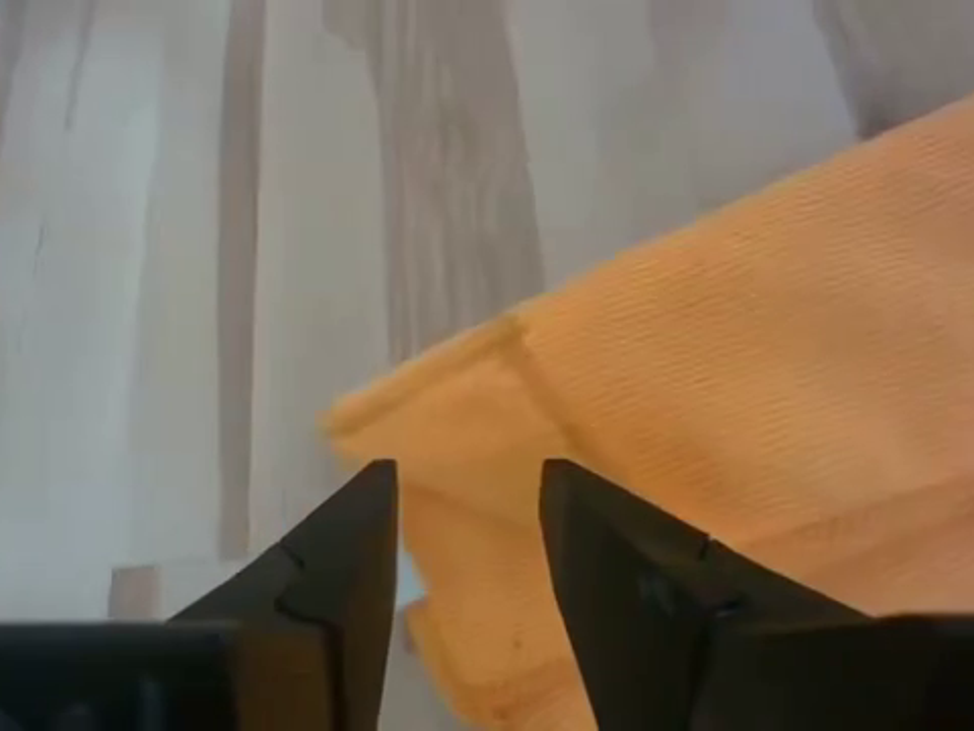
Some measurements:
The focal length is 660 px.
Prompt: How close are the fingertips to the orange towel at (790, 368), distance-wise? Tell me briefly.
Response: That's about 3.5 in.

